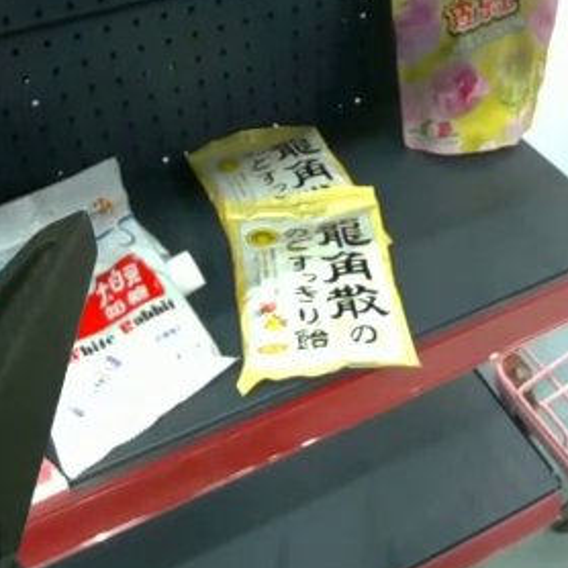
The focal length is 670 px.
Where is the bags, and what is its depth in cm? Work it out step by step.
Pixel: (309, 268)
Edges: (237, 298), (390, 273)
Size in the image = √((390 − 237)² + (298 − 273)²) = 155 px
Actual size ≈ 12.3 cm
Depth = focal length × actual size / size in the image = 670 × 12.3 / 155 = 53.2 cm
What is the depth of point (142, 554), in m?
0.798
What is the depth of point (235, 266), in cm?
55.4
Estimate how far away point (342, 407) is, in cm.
50.5
